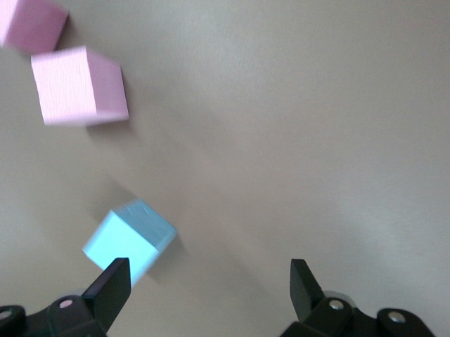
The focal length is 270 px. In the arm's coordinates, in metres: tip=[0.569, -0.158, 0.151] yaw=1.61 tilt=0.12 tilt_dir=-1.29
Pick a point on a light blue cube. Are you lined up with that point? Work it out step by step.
Light blue cube: pixel (133, 232)
Spot straight below the gripper: (234, 208)
Gap right in the image ≈ -0.097 m
Gap up in the image ≈ -0.011 m
Image right, in the arm's axes = (cos(yaw), sin(yaw)) = (cos(1.61), sin(1.61)) = (-0.039, 0.999)
Image up, in the arm's axes = (-sin(yaw), cos(yaw)) = (-0.999, -0.039)
Move = gap right × image right + gap up × image up = -0.097 × (-0.039, 0.999) + (-0.011) × (-0.999, -0.039) = (0.015, -0.096) m
Target = tip + move = (0.569, -0.158) + (0.015, -0.096) = (0.584, -0.254) m
Distance to move = √(0.015² + (-0.096)²) = 0.097 m
Lined up (within 0.02 m)? 0.097 ≥ 0.02, so no
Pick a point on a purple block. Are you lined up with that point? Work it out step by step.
Purple block: pixel (79, 82)
Spot straight below the gripper: (234, 208)
Gap right in the image ≈ -0.142 m
Gap up in the image ≈ 0.138 m
Image right, in the arm's axes = (cos(yaw), sin(yaw)) = (cos(1.61), sin(1.61)) = (-0.039, 0.999)
Image up, in the arm's axes = (-sin(yaw), cos(yaw)) = (-0.999, -0.039)
Move = gap right × image right + gap up × image up = -0.142 × (-0.039, 0.999) + 0.138 × (-0.999, -0.039) = (-0.132, -0.147) m
Target = tip + move = (0.569, -0.158) + (-0.132, -0.147) = (0.437, -0.305) m
Distance to move = √((-0.132)² + (-0.147)²) = 0.198 m
Lined up (within 0.02 m)? 0.198 ≥ 0.02, so no
